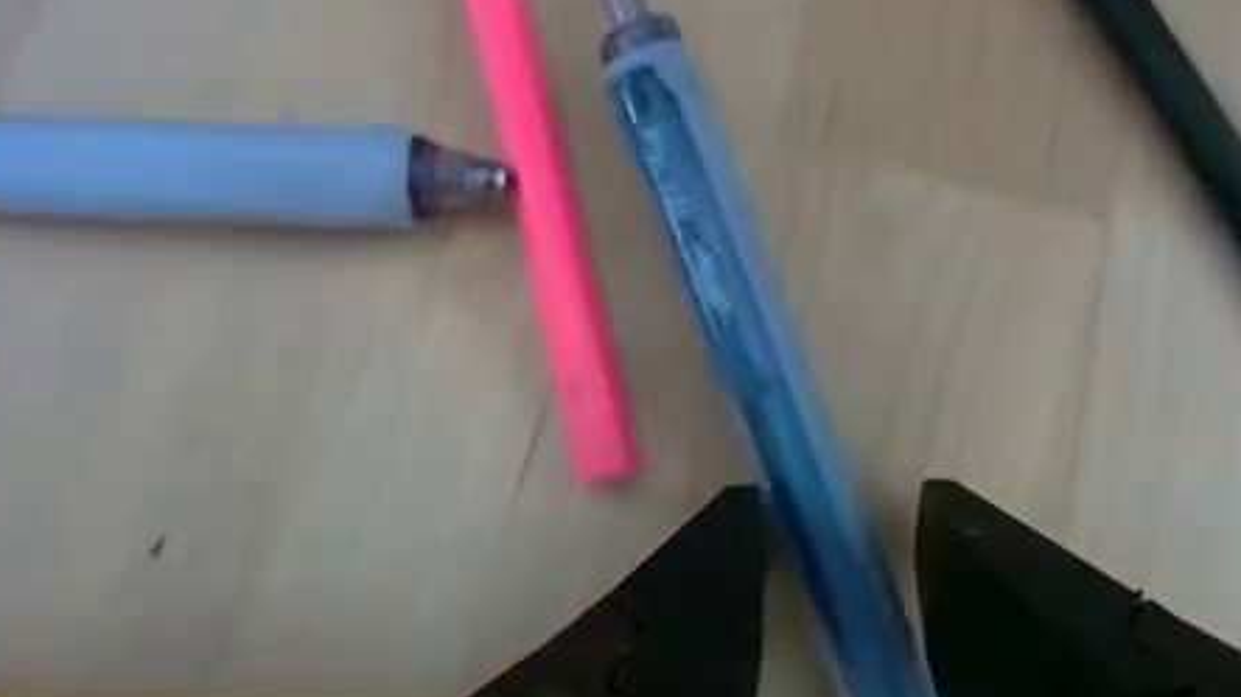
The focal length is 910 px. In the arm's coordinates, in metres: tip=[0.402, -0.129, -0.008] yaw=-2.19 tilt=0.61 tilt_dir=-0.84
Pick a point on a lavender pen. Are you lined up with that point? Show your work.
Lavender pen: at (124, 172)
Spot straight below the gripper: (817, 525)
Offset right in the picture ≈ -0.077 m
Offset up in the picture ≈ 0.035 m
Picture right, in the arm's axes = (cos(yaw), sin(yaw)) = (cos(-2.19), sin(-2.19)) = (-0.580, -0.814)
Picture up, in the arm's axes = (-sin(yaw), cos(yaw)) = (0.814, -0.580)
Move = offset right * picture right + offset up * picture up = -0.077 * (-0.580, -0.814) + 0.035 * (0.814, -0.580) = (0.073, 0.042) m
Goal = tip + move = (0.402, -0.129) + (0.073, 0.042) = (0.475, -0.087) m
Length of the move = sqrt(0.073^2 + 0.042^2) = 0.084 m
Lined up (within 0.02 m)? 0.084 >= 0.02, so no
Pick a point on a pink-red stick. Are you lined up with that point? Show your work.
Pink-red stick: at (530, 163)
Spot straight below the gripper: (817, 525)
Offset right in the picture ≈ -0.035 m
Offset up in the picture ≈ 0.037 m
Picture right, in the arm's axes = (cos(yaw), sin(yaw)) = (cos(-2.19), sin(-2.19)) = (-0.580, -0.814)
Picture up, in the arm's axes = (-sin(yaw), cos(yaw)) = (0.814, -0.580)
Move = offset right * picture right + offset up * picture up = -0.035 * (-0.580, -0.814) + 0.037 * (0.814, -0.580) = (0.050, 0.007) m
Goal = tip + move = (0.402, -0.129) + (0.050, 0.007) = (0.452, -0.122) m
Length of the move = sqrt(0.050^2 + 0.007^2) = 0.050 m
Lined up (within 0.02 m)? 0.050 >= 0.02, so no
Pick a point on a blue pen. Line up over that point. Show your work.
Blue pen: at (740, 345)
Spot straight below the gripper: (817, 525)
Offset right in the picture ≈ -0.012 m
Offset up in the picture ≈ 0.018 m
Picture right, in the arm's axes = (cos(yaw), sin(yaw)) = (cos(-2.19), sin(-2.19)) = (-0.580, -0.814)
Picture up, in the arm's axes = (-sin(yaw), cos(yaw)) = (0.814, -0.580)
Move = offset right * picture right + offset up * picture up = -0.012 * (-0.580, -0.814) + 0.018 * (0.814, -0.580) = (0.022, -0.001) m
Goal = tip + move = (0.402, -0.129) + (0.022, -0.001) = (0.424, -0.130) m
Length of the move = sqrt(0.022^2 + (-0.001)^2) = 0.022 m
Already lined up (within 0.02 m)? 0.022 >= 0.02, so no
